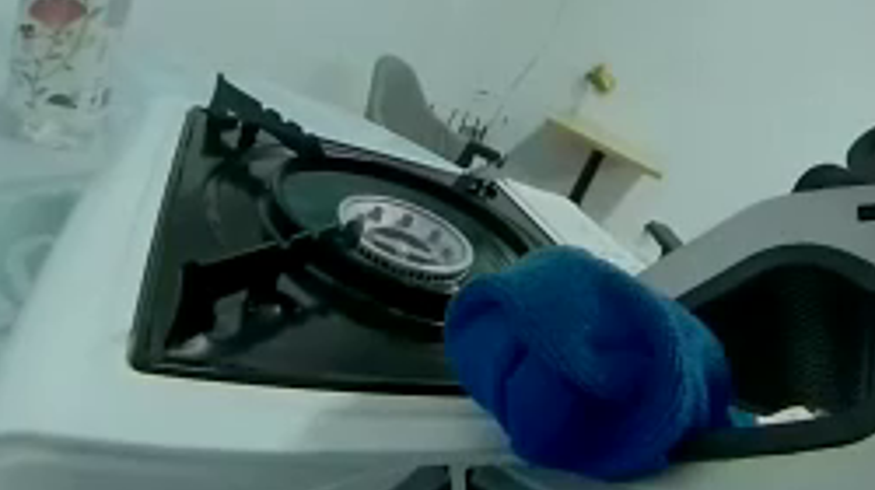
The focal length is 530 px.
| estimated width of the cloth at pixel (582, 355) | 5 cm |
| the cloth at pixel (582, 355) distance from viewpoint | 10 cm |
